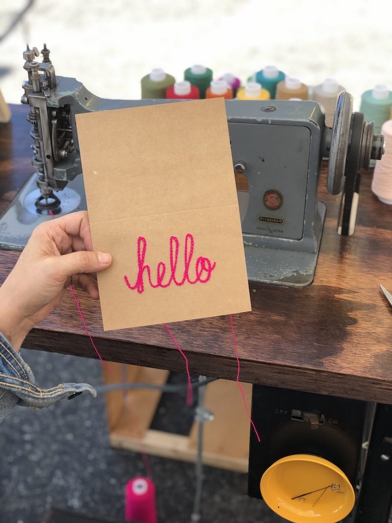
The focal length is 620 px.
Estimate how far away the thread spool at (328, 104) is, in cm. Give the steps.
Edges: (341, 85), (326, 125)
Actual span ≈ 10.3 cm
Span in the image = √((341 − 326)² + (125 − 85)²) = 43 px
Distance = focal length × actual span ÷ span in the image = 620 × 10.3 ÷ 43 = 148.5 cm
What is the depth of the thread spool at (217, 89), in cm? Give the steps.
Edges: (205, 92), (232, 92)
Actual span ≈ 6.8 cm
Span in the image = 232 − 205 = 27 px
Distance = focal length × actual span ÷ span in the image = 620 × 6.8 ÷ 27 = 156.1 cm
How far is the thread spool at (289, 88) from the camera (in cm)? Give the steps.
Edges: (276, 89), (308, 89)
Actual span ≈ 8.3 cm
Span in the image = 308 − 276 = 32 px
Distance = focal length × actual span ÷ span in the image = 620 × 8.3 ÷ 32 = 160.8 cm
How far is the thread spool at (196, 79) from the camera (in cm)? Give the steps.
Edges: (200, 65), (200, 98)
Actual span ≈ 8.9 cm
Span in the image = 98 − 65 = 33 px
Distance = focal length × actual span ÷ span in the image = 620 × 8.9 ÷ 33 = 167.2 cm
